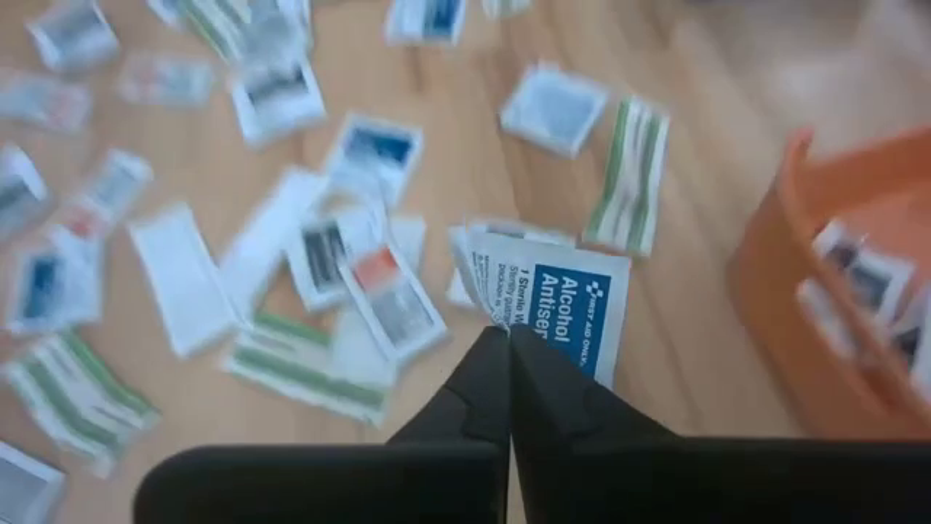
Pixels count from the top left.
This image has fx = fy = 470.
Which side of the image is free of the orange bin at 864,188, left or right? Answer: Left.
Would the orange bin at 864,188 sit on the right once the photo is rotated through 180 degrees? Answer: No.
